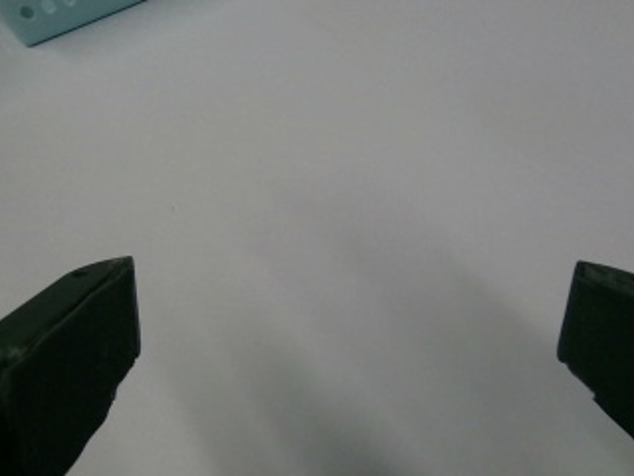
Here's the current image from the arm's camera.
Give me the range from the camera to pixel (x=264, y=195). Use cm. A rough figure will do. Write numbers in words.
twenty-one centimetres

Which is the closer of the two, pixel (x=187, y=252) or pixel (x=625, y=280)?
pixel (x=625, y=280)

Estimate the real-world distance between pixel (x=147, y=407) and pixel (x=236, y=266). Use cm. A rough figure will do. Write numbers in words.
seven centimetres

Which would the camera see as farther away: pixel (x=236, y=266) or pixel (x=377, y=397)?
pixel (x=236, y=266)

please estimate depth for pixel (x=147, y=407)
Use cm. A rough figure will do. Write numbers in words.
sixteen centimetres

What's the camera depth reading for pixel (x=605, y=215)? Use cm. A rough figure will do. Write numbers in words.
twenty centimetres

